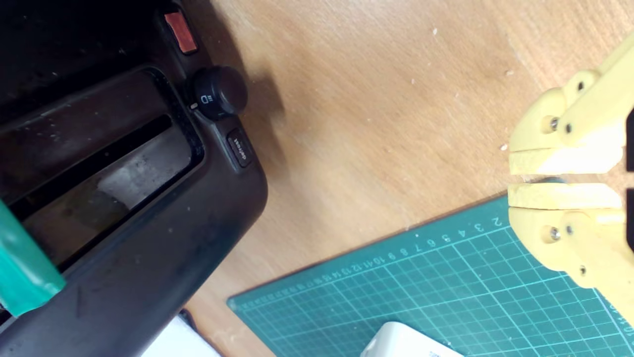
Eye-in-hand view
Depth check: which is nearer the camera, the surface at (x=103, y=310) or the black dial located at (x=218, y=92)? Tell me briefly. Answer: Looks like the surface at (x=103, y=310).
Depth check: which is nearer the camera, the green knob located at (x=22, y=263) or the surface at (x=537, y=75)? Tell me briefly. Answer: Looks like the green knob located at (x=22, y=263).
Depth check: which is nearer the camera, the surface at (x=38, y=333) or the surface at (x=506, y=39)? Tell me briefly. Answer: Looks like the surface at (x=38, y=333).
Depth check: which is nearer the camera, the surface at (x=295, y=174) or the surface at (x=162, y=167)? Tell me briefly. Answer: Looks like the surface at (x=162, y=167).
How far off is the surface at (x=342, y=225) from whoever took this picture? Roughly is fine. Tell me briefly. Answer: 38 cm from the camera.
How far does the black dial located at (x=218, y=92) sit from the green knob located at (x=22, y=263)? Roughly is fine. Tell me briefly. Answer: About 16 cm apart.
